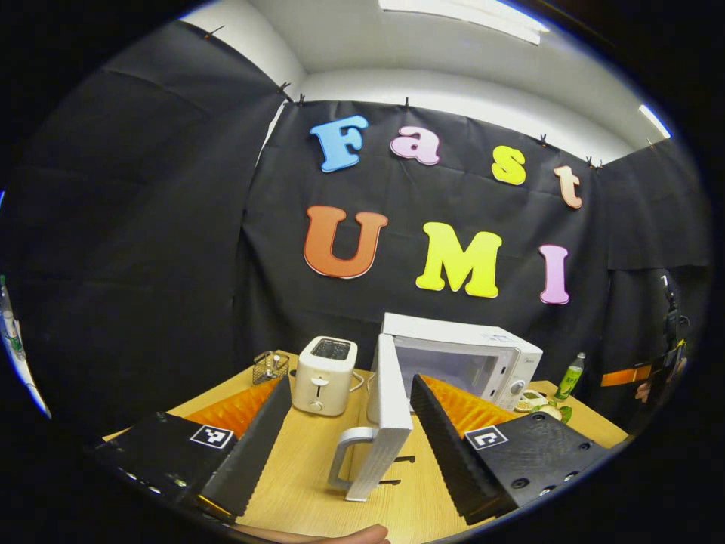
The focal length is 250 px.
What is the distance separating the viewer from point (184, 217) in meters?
0.658

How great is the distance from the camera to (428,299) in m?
0.918

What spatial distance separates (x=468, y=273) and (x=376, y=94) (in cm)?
116.5

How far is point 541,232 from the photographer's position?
0.882 metres

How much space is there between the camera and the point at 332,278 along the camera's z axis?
0.926 metres

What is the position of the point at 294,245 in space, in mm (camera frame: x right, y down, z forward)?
(-272, -122, 929)

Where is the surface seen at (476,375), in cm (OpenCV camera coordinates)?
(31.4, 32.2, 55.5)

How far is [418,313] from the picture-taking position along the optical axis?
3.001 feet

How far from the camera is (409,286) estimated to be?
923 mm

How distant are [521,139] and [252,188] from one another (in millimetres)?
1400

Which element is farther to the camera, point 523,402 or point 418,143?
point 418,143

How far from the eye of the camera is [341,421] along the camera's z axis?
0.458m

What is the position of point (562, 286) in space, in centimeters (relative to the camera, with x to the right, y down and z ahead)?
(92.2, 7.1, 83.1)

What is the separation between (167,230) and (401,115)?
1169 millimetres

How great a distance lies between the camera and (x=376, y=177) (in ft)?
3.131

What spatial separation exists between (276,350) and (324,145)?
1044 millimetres

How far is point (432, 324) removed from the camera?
26.60 inches

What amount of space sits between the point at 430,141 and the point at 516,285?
0.832 m

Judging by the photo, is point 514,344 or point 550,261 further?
point 550,261

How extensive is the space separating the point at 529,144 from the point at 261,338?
174.1 cm

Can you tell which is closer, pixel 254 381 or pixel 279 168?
pixel 254 381
